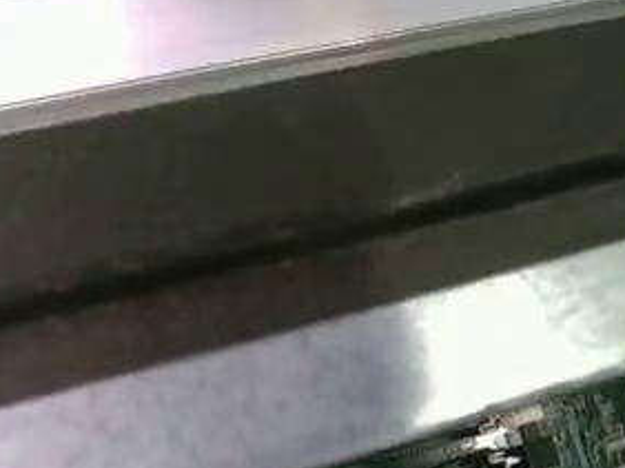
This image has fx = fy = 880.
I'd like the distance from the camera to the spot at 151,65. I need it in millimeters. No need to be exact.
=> 229 mm
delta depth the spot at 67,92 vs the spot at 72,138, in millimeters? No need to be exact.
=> 182 mm
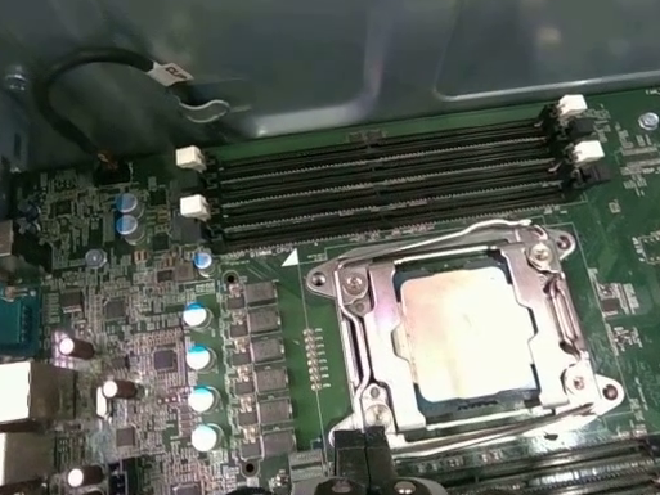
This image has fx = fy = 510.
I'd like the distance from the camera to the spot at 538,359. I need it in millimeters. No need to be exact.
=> 174 mm
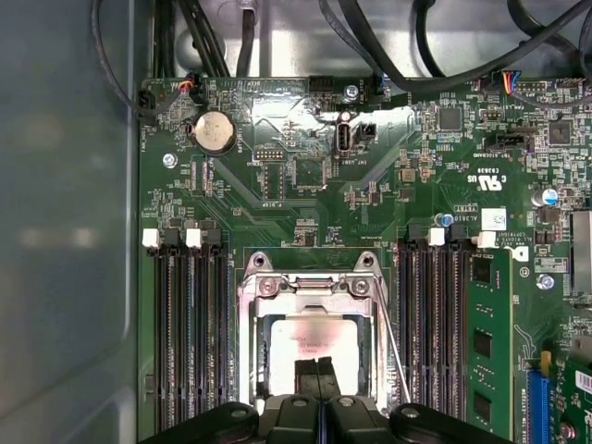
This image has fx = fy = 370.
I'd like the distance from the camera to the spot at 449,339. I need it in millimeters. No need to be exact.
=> 184 mm
